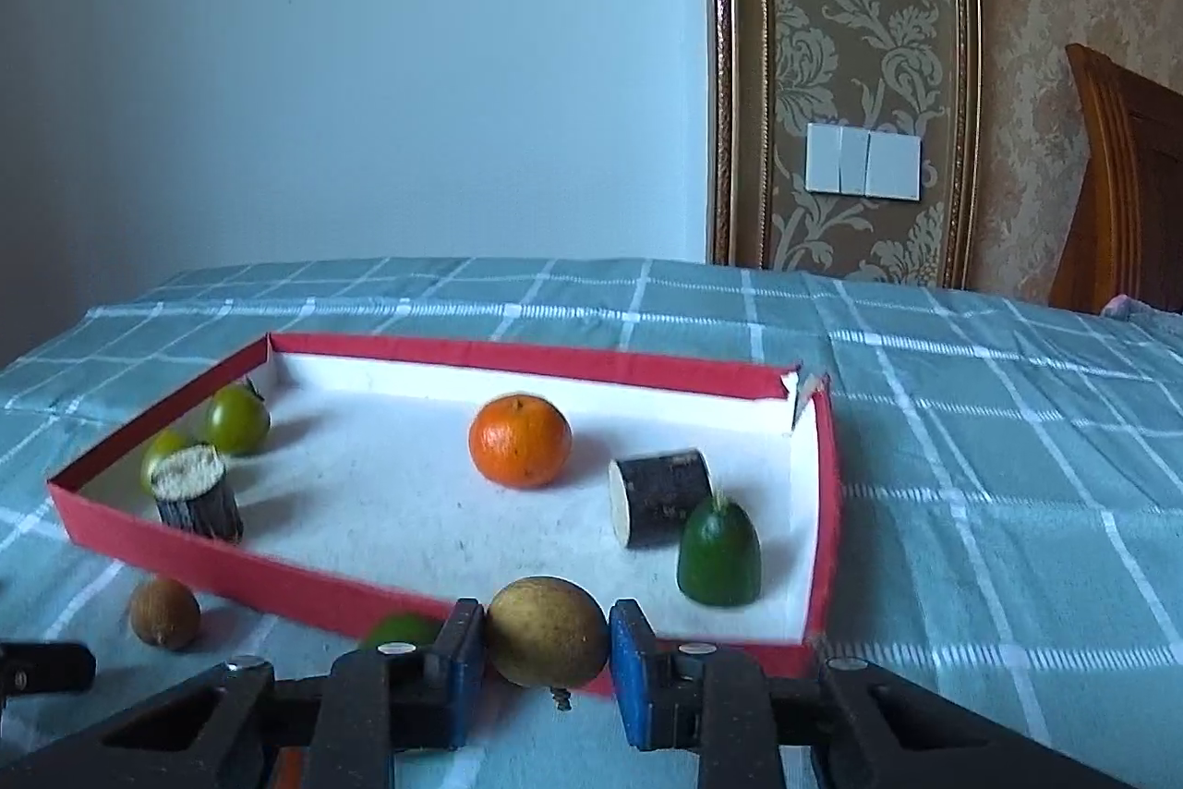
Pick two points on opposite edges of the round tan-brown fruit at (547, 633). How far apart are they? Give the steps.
Real span: about 2.3 cm
Opposite edges: (520, 686), (574, 585)
Span in the image = sqrt((574 - 520)^2 + (686 - 585)^2) = 115 px
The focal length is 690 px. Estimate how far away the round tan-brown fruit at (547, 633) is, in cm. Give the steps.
Depth = focal length * real span / span in the image = 690 * 2.3 / 115 = 13.8 cm
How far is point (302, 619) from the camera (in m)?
0.22
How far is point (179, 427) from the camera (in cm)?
33.1
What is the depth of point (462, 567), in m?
0.25
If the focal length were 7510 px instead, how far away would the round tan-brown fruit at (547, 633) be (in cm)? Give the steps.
Depth = focal length * real span / span in the image = 7510 * 2.3 / 115 = 150.2 cm
